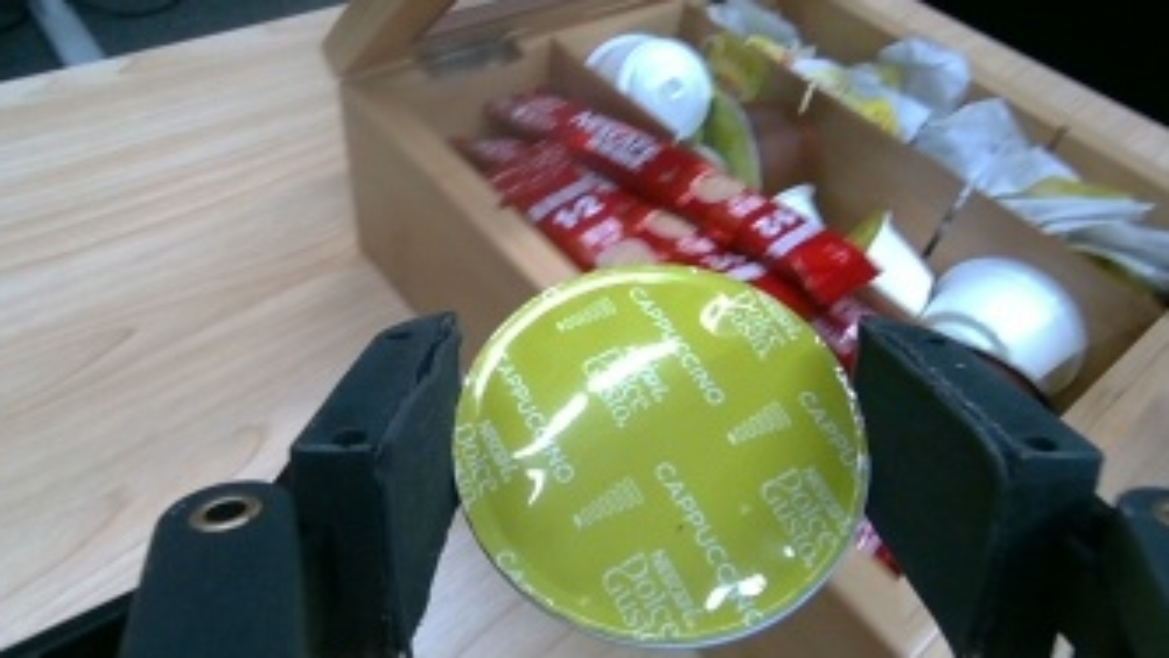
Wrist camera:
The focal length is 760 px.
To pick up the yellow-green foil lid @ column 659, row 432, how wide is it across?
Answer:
I'd say 4.7cm.
